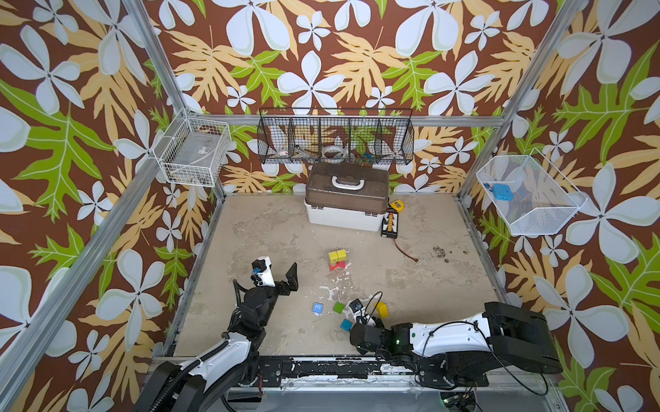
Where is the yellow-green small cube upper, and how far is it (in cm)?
(341, 254), 91.9 cm
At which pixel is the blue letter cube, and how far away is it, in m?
(317, 307), 0.870 m
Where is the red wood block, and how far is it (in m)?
(339, 264), 0.955 m
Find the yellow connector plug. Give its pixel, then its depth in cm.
(397, 205), 116.1 cm
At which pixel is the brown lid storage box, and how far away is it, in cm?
(352, 196), 93.5 cm
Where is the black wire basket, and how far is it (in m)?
(291, 135), 0.983 m
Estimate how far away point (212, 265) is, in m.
1.007
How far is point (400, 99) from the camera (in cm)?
90.1
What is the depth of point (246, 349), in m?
0.606
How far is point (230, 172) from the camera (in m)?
1.164
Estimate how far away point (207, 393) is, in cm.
50.7
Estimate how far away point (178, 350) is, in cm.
79.7
